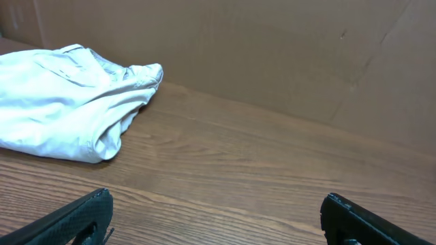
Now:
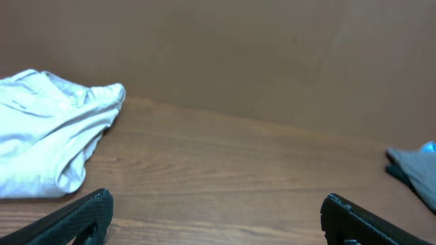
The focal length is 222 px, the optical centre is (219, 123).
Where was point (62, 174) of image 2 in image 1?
[99, 140]
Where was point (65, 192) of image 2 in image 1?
[100, 158]
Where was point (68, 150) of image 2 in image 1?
[106, 118]
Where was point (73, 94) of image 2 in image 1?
[113, 72]
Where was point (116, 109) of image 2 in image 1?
[153, 89]
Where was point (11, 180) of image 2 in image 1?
[52, 139]
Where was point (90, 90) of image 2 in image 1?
[130, 68]
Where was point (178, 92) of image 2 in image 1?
[214, 80]
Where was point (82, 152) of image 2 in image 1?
[119, 123]
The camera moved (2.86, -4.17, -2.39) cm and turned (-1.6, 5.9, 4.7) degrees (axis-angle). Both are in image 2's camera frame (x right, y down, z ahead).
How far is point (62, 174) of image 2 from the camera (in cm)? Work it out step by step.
Same point in image 1: (99, 140)
Lens distortion: small
Corrected for the turn = (99, 140) rotated by (1.6, -5.9, -4.7) degrees = (70, 146)
Shift in y = 146 - 174 = -28 px
Pixels from centre = 146 - 123 = 23 px
Depth = (focal length · move down - pixels from centre · move ahead) / shift = (222 · (-4.17) - 23 · (-2.39)) / (-28) = (-925.74 - (-54.97)) / (-28) = -870.77 / (-28) = 31.1 cm
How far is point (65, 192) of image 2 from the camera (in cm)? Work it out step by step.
Same point in image 1: (100, 158)
Lens distortion: small
Corrected for the turn = (100, 158) rotated by (1.6, -5.9, -4.7) degrees = (73, 165)
Shift in y = 165 - 192 = -27 px
Pixels from centre = 165 - 123 = 42 px
Depth = (focal length · move down - pixels from centre · move ahead) / shift = (222 · (-4.17) - 42 · (-2.39)) / (-27) = (-925.74 - (-100.38)) / (-27) = -825.36 / (-27) = 30.6 cm
